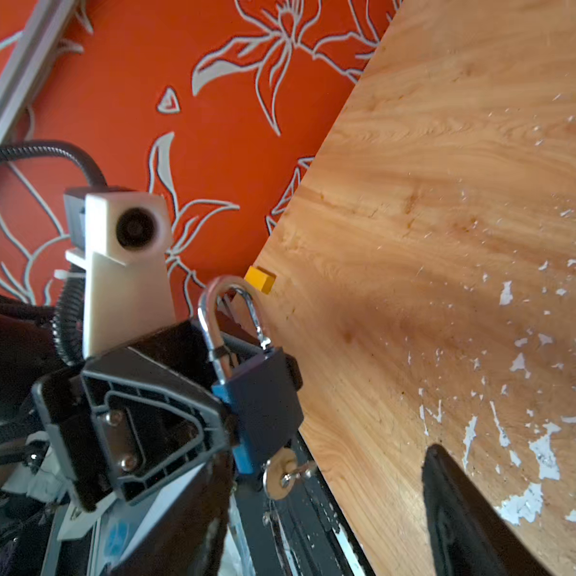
- In this image, should the gripper shift left or right to widen the gap between itself and the key at (x=279, y=476)?
- right
- Considering only the image, should the blue padlock at (x=263, y=403) be slid left or right to align with the gripper?
- right
